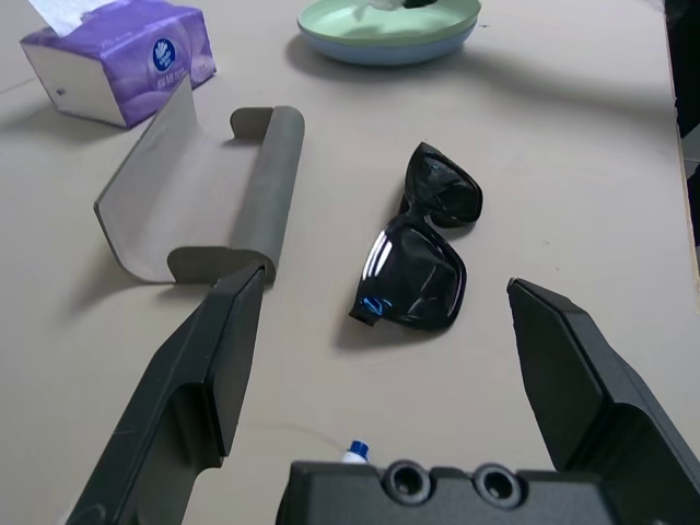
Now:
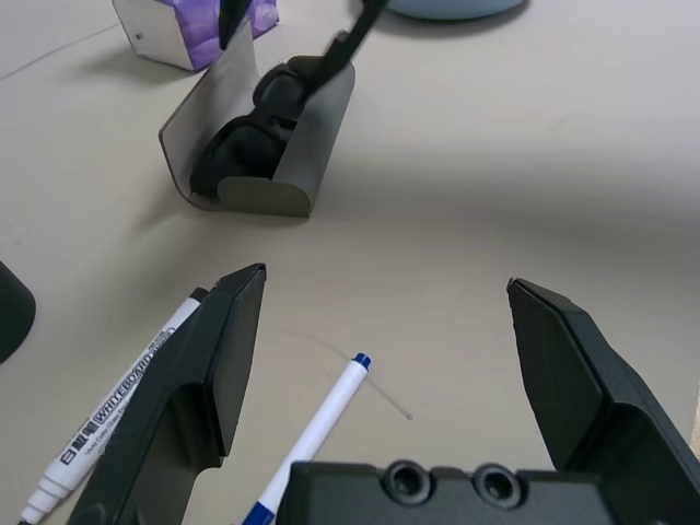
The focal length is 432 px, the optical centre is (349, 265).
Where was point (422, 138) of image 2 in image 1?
[382, 188]
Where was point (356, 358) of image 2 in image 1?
[347, 449]
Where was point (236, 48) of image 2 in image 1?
[176, 102]
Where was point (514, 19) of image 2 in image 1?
[451, 63]
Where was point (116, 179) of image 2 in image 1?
[41, 255]
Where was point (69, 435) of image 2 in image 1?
out of view
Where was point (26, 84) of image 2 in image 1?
out of view
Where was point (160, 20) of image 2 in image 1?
[85, 75]
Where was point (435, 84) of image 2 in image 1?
[387, 132]
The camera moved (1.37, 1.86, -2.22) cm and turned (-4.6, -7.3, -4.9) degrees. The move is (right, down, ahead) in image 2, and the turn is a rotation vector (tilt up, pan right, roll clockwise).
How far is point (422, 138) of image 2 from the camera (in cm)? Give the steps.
Same point in image 1: (382, 188)
Lens distortion: small
Without the rotation = (382, 188) rotated by (4.6, 7.3, 4.9) degrees = (448, 155)
Parallax in x = 448 - 422 = 26 px
Pixels from centre = 448 - 349 = 99 px
Depth = (focal length × move right - pixels from centre × move ahead) / parallax = (432 × 1.37 - 99 × (-2.22)) / 26 = (591.84 - (-219.78)) / 26 = 811.62 / 26 = 31.2 cm
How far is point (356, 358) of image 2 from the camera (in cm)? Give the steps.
Same point in image 1: (347, 449)
Lens distortion: small
Without the rotation = (347, 449) rotated by (4.6, 7.3, 4.9) degrees = (388, 412)
Parallax in y = 412 - 358 = 54 px
Pixels from centre = 412 - 265 = 147 px
Depth = (focal length × move down - pixels from centre × move ahead) / parallax = (432 × 1.86 - 147 × (-2.22)) / 54 = (803.52 - (-326.34)) / 54 = 1129.86 / 54 = 20.9 cm
